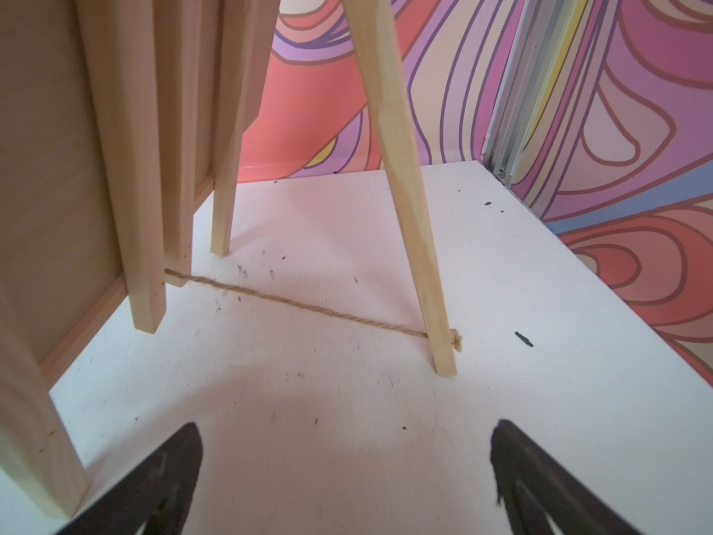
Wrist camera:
Of point (634, 476) and point (12, 412), which is a longer way from the camera?
Answer:
point (634, 476)
Of point (346, 226) and point (334, 162), which is a longer way from the camera?
Answer:
point (334, 162)
Of point (395, 98) and point (219, 164), which is a longer way from the camera?
Answer:
point (219, 164)
What depth would a depth sensor at the camera report for point (540, 121)? (in mm) No need to be exact.
Answer:
387 millimeters
How far is point (634, 476) to point (334, 162)? (in mm) No need to be exact.
Answer:
400 millimeters
